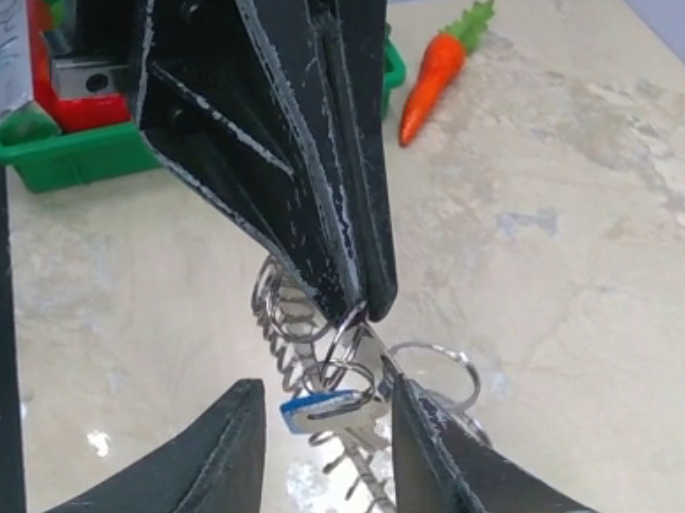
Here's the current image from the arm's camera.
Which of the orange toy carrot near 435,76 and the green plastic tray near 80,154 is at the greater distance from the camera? The orange toy carrot.
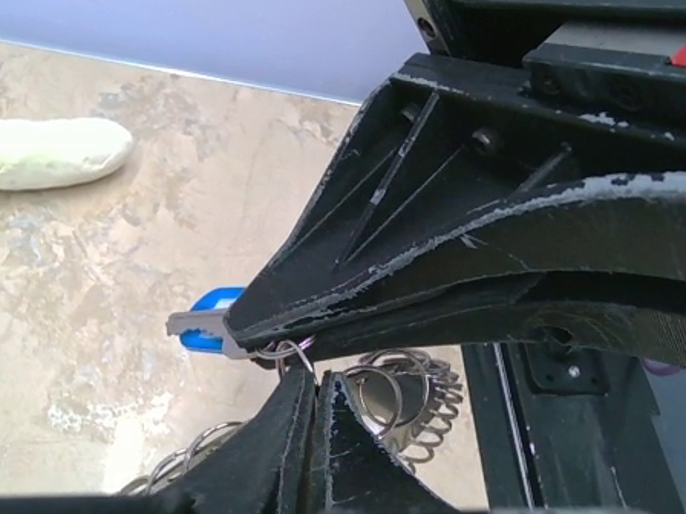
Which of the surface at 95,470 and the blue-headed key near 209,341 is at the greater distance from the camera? The surface at 95,470.
